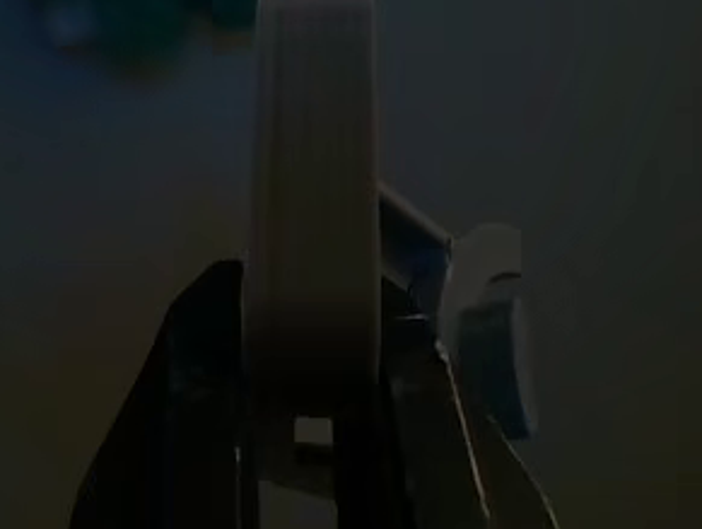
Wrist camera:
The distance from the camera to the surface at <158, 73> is 295 millimetres.
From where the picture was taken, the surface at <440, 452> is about 79 millimetres away.
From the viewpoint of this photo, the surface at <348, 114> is 87 millimetres away.
